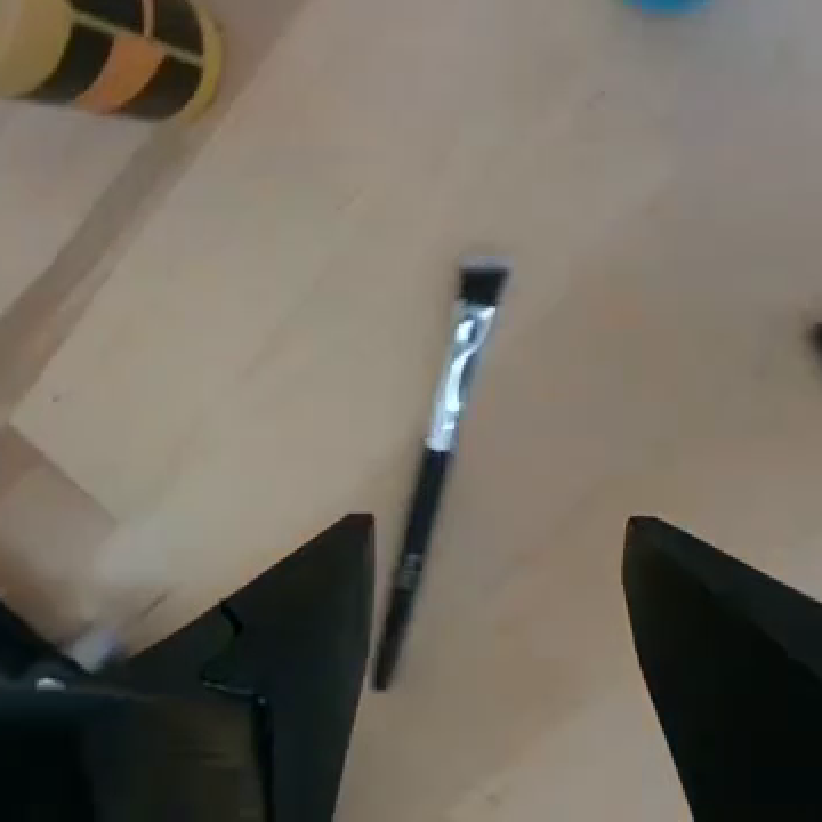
How long is a straight line from the fingertips to the small yellow paint bottle at (119,58)?
~120 mm

